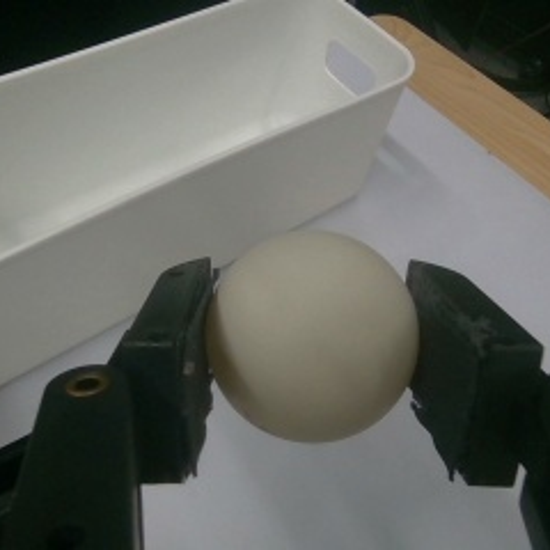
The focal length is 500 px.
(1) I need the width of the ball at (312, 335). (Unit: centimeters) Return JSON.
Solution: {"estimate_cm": 3.6}
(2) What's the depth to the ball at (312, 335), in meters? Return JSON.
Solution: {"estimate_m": 0.078}
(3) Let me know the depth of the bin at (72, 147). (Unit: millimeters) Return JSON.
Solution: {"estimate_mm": 270}
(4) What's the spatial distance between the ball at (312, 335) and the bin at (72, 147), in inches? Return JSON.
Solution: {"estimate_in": 9.2}
